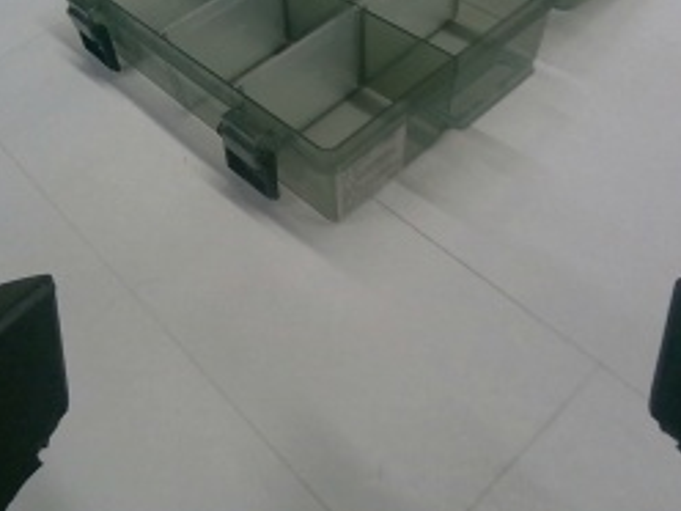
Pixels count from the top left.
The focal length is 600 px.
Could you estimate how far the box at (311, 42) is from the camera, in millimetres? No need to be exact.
226 mm.
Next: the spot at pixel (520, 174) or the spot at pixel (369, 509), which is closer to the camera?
The spot at pixel (369, 509).
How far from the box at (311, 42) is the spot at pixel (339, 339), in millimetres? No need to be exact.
112 mm.
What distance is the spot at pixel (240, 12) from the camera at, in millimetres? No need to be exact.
254 mm.
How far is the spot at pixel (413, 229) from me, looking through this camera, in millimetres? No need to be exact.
227 mm.
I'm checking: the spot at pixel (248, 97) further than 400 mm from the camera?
No.
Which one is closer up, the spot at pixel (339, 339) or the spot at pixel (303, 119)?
The spot at pixel (339, 339).
